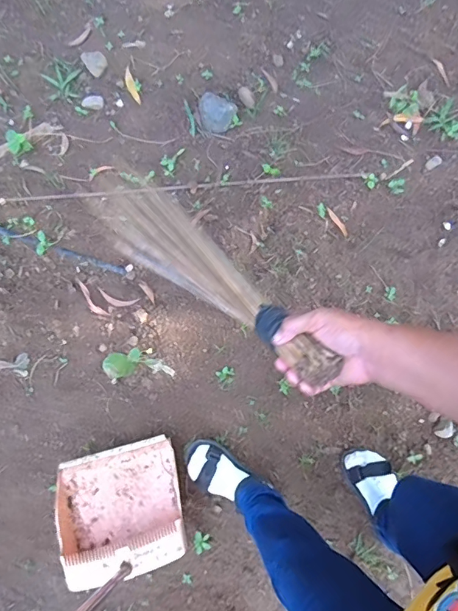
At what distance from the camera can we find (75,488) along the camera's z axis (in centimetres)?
101.4

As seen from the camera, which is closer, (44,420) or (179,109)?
(44,420)

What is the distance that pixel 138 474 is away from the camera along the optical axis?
3.391 ft

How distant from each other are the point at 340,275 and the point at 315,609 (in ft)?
2.792

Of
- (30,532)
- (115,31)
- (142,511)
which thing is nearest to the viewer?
(142,511)

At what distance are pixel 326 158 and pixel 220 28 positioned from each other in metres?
0.555

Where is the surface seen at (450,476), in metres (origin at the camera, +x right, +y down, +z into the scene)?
(0.541, 0.416, 1.085)

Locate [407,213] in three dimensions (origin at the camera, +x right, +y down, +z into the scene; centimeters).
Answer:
(55.0, -28.3, 136.8)

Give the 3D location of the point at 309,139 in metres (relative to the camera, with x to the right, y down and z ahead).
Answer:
(0.257, -0.528, 1.414)

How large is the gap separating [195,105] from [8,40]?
635mm

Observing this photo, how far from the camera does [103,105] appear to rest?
1436 mm

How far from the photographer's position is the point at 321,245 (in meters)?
1.300

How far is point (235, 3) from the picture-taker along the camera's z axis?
57.19 inches

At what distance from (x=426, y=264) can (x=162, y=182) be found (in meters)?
0.830

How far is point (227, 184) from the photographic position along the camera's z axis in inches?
54.01

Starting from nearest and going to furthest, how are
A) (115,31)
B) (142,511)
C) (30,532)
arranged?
(142,511), (30,532), (115,31)

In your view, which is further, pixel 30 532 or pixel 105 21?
pixel 105 21

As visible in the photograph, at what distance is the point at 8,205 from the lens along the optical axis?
4.381 feet

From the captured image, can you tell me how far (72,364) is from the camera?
1.163 metres

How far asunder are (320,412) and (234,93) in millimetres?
1029

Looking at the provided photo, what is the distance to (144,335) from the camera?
114.4 centimetres

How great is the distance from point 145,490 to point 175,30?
136.6 centimetres

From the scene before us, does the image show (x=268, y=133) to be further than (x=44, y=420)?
Yes
